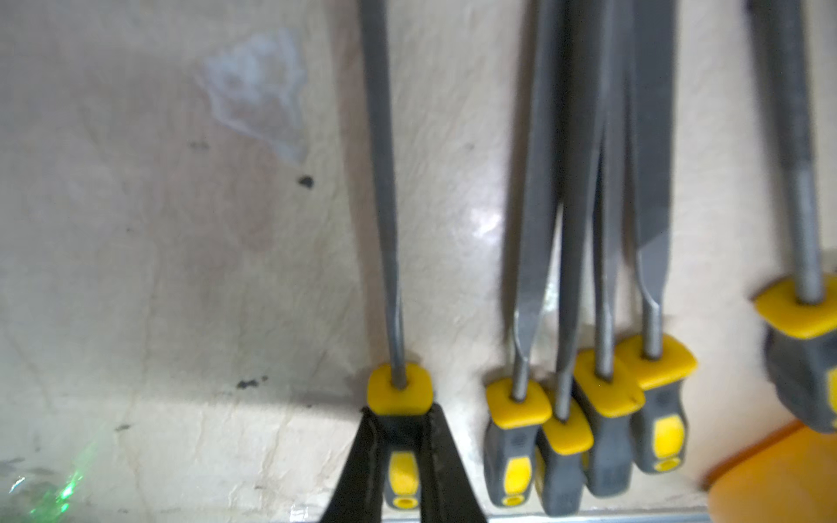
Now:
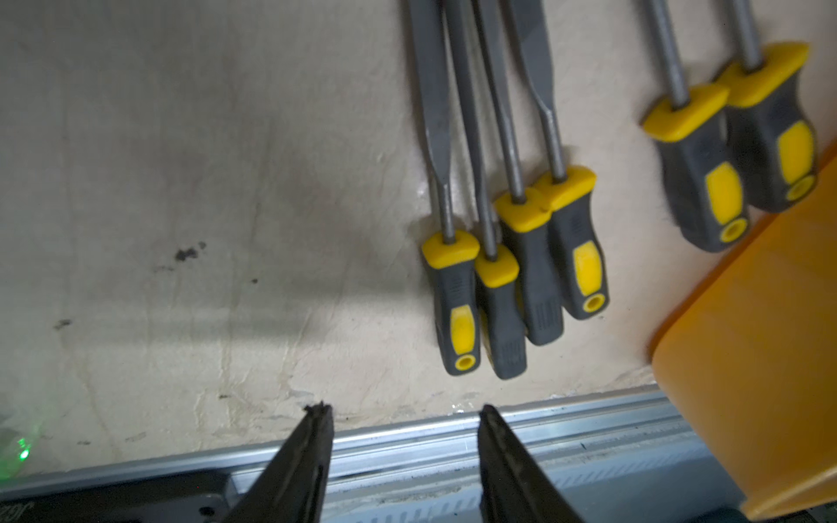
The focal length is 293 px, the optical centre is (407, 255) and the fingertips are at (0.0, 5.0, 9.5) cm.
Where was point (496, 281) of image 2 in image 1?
[565, 449]
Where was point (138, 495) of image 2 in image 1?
out of view
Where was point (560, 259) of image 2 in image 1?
[638, 426]
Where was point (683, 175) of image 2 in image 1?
[798, 363]
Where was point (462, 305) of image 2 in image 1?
[521, 456]
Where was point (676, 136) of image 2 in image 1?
[801, 334]
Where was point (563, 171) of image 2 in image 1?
[658, 351]
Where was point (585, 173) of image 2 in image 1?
[683, 357]
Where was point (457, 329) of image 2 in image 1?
[511, 476]
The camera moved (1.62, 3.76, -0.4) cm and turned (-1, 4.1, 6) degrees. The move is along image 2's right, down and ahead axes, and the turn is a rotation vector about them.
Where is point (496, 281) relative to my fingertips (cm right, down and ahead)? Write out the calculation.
Same point in image 1: (565, 449)
Lens distortion: small
With the camera's turn undone = (565, 449) rotated by (1, -4.1, -6) degrees = (555, 419)
Parallax in y = 419 - 281 = 138 px
Pixels from centre = 419 - 255 = 164 px
Depth = (focal length × move down - pixels from centre × move ahead) / parallax = (293 × 3.76 - 164 × (-0.4)) / 138 = (1101.68 - (-65.6)) / 138 = 1167.28 / 138 = 8.5 cm
Right of the camera = (x - centre x) × depth / focal length = (496 - 407) × 8.5 / 293 = 2.6 cm
Down from the camera = (y - centre y) × depth / focal length = (281 - 255) × 8.5 / 293 = 0.8 cm
From the fingertips = (right, down, depth) - fingertips = (2.6, 0.8, 8.5) - (0.0, 5.0, 9.5) = (2.6, -4.2, -1.0) cm
If I closed now, would that point be between the fingertips? no
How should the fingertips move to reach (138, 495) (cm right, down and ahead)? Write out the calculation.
Same point in image 1: out of view, so can't triangulate
Estimated depth ≈ 13.2 cm
Right of the camera ≈ -12.1 cm
Down from the camera ≈ 10.2 cm
From the fingertips = (right, down, depth) - fingertips = (-12.1, 10.2, 13.2) - (0.0, 5.0, 9.5) = (-12.1, 5.2, 3.7) cm
If I closed now, would that point be between the fingertips? no
